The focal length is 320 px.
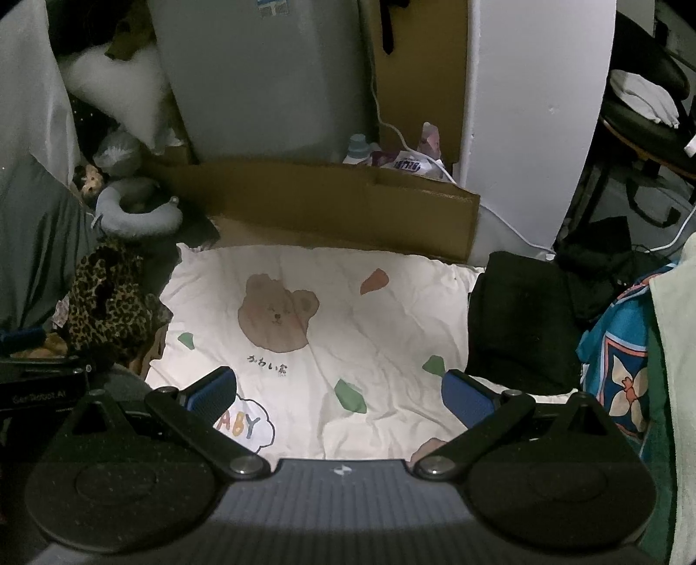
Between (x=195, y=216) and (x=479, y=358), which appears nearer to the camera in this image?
(x=479, y=358)

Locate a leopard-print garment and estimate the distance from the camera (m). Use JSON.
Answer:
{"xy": [109, 300], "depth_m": 0.626}

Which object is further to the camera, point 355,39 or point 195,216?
point 195,216

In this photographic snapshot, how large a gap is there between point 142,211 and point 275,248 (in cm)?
46.5

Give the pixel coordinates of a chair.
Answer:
(644, 122)

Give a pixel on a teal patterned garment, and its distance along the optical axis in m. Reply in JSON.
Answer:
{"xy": [618, 357], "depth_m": 0.362}

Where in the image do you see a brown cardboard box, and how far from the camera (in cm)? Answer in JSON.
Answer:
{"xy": [339, 204], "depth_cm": 76.5}

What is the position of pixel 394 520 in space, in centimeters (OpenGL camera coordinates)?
(0.8, -3.6, -4.3)

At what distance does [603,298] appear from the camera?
0.552m

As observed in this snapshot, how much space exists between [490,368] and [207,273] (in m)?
0.697

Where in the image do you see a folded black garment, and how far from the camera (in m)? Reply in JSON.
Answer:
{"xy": [522, 322], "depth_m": 0.583}

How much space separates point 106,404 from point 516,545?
99 millimetres

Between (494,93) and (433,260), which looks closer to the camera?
(494,93)

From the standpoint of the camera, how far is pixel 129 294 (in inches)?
25.89

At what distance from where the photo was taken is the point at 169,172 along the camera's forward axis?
33.58 inches

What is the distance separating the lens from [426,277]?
0.716m

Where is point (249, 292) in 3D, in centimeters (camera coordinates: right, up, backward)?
(-22.5, 0.6, -75.1)

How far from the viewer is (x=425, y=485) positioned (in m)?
0.052

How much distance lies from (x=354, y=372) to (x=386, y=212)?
350mm

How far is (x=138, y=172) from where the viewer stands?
2.773 ft

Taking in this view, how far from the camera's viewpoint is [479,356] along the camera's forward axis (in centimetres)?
57.8

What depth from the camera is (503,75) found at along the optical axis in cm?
41.1
